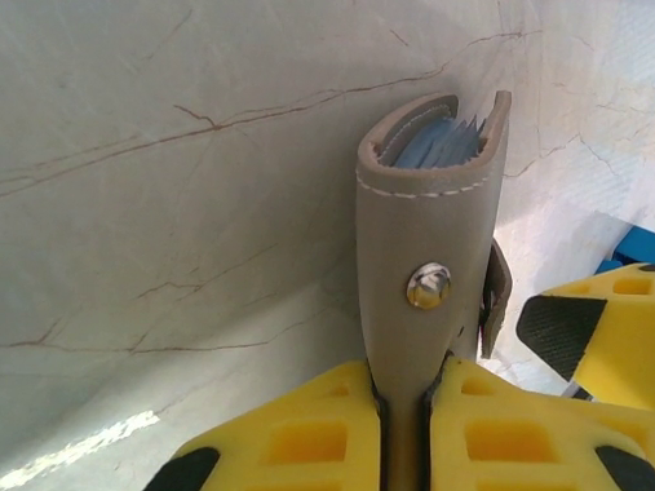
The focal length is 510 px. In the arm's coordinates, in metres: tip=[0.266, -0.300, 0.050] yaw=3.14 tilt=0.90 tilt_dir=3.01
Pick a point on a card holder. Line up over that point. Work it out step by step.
Card holder: pixel (421, 264)
Going straight down, the gripper lands at: (285, 313)
Error right in the image ~ -0.001 m
Error up in the image ~ 0.033 m
Image right, in the arm's axes = (cos(yaw), sin(yaw)) = (cos(3.14), sin(3.14)) = (-1.000, 0.002)
Image up, in the arm's axes = (-sin(yaw), cos(yaw)) = (-0.002, -1.000)
Move = error right * image right + error up * image up = -0.001 * (-1.000, 0.002) + 0.033 * (-0.002, -1.000) = (0.001, -0.033) m
New position = tip + move = (0.266, -0.300) + (0.001, -0.033) = (0.267, -0.333) m
Length of the move = sqrt(0.001**2 + (-0.033)**2) = 0.033 m
Lined up already (within 0.02 m)? 0.033 >= 0.02, so no
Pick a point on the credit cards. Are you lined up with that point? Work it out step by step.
Credit cards: pixel (441, 141)
Going straight down, the gripper lands at: (285, 313)
Error right in the image ~ 0.035 m
Error up in the image ~ 0.033 m
Image right, in the arm's axes = (cos(yaw), sin(yaw)) = (cos(3.14), sin(3.14)) = (-1.000, 0.002)
Image up, in the arm's axes = (-sin(yaw), cos(yaw)) = (-0.002, -1.000)
Move = error right * image right + error up * image up = 0.035 * (-1.000, 0.002) + 0.033 * (-0.002, -1.000) = (-0.035, -0.033) m
New position = tip + move = (0.266, -0.300) + (-0.035, -0.033) = (0.231, -0.333) m
Length of the move = sqrt((-0.035)**2 + (-0.033)**2) = 0.048 m
Lined up (within 0.02 m)? 0.048 >= 0.02, so no
